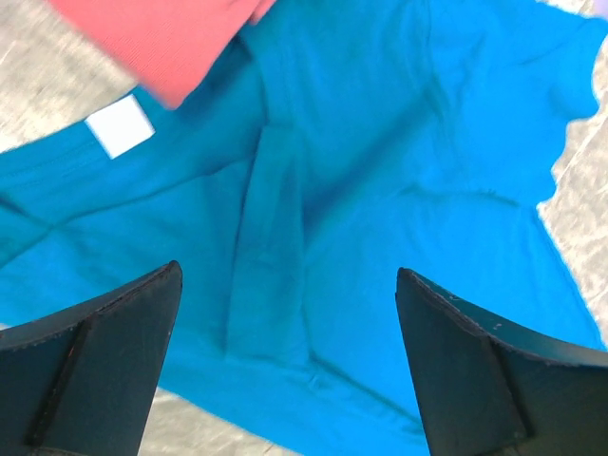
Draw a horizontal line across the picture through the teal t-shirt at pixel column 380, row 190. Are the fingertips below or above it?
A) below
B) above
A) below

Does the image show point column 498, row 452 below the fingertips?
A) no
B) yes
B) yes

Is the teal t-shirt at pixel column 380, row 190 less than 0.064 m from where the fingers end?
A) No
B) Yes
A) No

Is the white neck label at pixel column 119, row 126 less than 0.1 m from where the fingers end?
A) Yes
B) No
B) No

